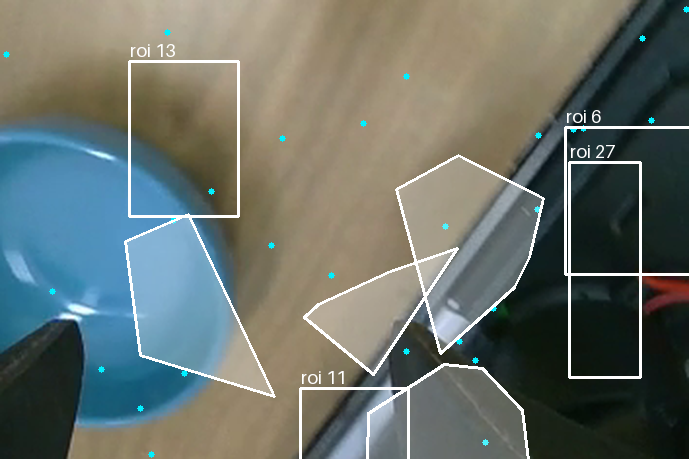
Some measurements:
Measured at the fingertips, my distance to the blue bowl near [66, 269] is 15.8 centimeters.
